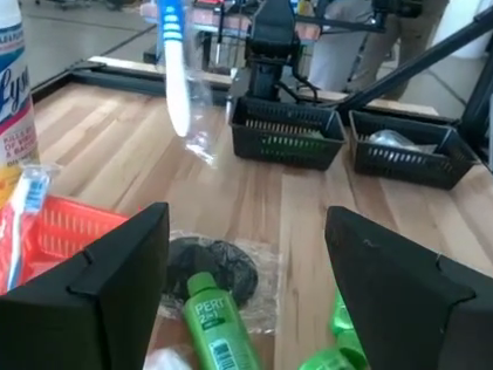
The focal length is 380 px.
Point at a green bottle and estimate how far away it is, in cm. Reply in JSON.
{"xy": [216, 326], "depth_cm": 26.6}
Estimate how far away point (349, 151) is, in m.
0.579
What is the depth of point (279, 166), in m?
0.521
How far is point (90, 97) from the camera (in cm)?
66.8
